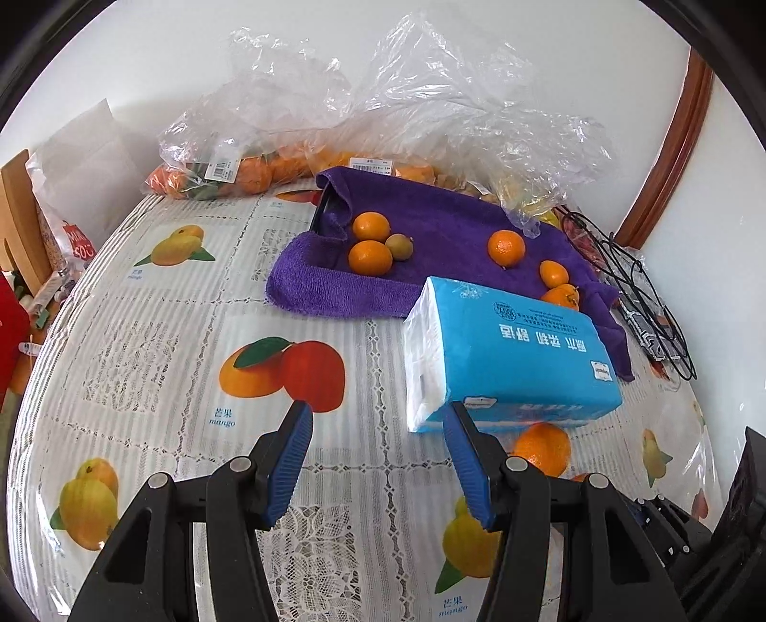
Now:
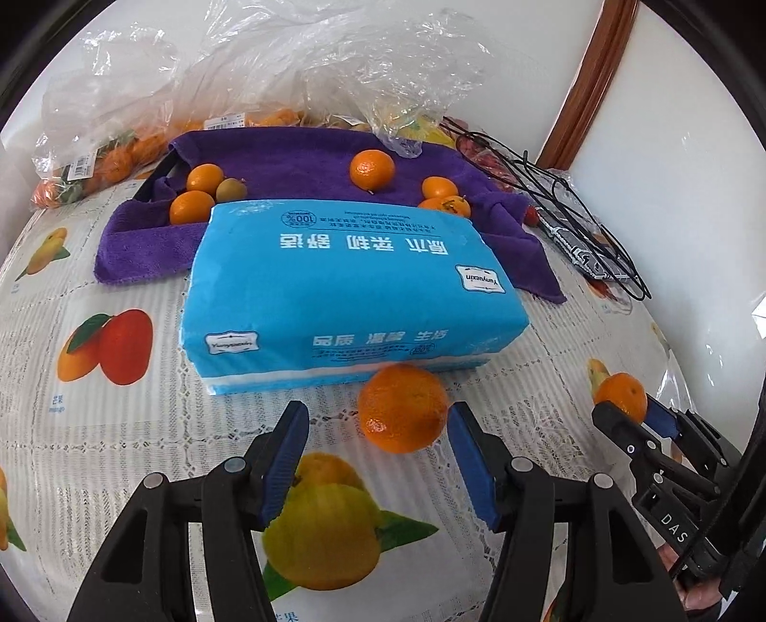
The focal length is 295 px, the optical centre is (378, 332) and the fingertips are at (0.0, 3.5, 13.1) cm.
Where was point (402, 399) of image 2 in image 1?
[552, 447]
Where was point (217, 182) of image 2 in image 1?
[386, 234]
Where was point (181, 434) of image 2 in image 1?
[382, 461]
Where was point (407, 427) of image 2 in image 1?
[552, 465]
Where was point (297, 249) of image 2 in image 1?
[511, 339]
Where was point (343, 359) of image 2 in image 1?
[523, 417]
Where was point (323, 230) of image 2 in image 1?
[522, 325]
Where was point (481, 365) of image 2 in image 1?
[580, 427]
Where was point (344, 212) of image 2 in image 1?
[529, 309]
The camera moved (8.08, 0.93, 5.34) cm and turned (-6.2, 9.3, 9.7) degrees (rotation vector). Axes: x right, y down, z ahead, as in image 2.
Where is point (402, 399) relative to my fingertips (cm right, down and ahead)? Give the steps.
Match in image 1: (552, 447)
Lens distortion: too large to triangulate
Estimated depth ≈ 11.8 cm
Right of the camera = (x - centre x) × depth / focal length = (402 - 378) × 11.8 / 295 = 1.0 cm
Down from the camera = (y - centre y) × depth / focal length = (399 - 332) × 11.8 / 295 = 2.7 cm
From the fingertips = (right, down, depth) - fingertips = (1.0, 2.7, 11.8) - (0.0, 3.5, 13.1) = (1.0, -0.8, -1.3) cm
Between the fingers? maybe
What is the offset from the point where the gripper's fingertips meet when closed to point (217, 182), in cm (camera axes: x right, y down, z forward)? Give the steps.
Match in image 1: (386, 234)
Lens distortion: too large to triangulate
Estimated depth ≈ 19.4 cm
Right of the camera ≈ -13.3 cm
Down from the camera ≈ -12.4 cm
From the fingertips = (right, down, depth) - fingertips = (-13.3, -12.4, 19.4) - (0.0, 3.5, 13.1) = (-13.3, -15.9, 6.3) cm
Between the fingers? no
